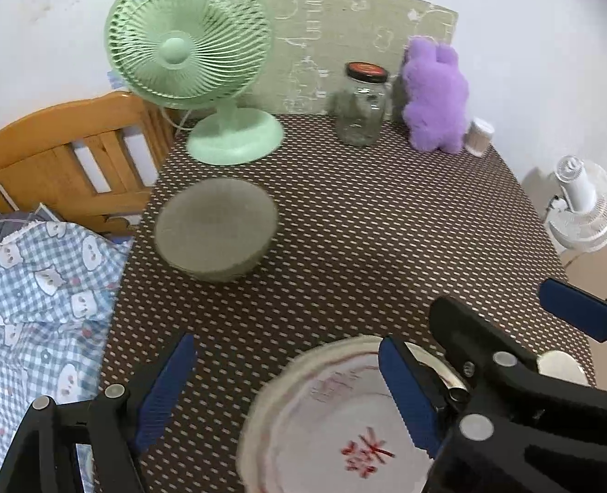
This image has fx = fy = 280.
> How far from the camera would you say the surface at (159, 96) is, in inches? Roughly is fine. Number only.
12
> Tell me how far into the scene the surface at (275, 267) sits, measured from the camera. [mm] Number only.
320
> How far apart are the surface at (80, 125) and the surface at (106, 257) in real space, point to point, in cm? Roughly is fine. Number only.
33
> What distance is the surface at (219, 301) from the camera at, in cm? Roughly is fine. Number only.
29
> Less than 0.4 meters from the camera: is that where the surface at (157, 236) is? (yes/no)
Yes
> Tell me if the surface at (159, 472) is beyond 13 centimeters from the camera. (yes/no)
Yes
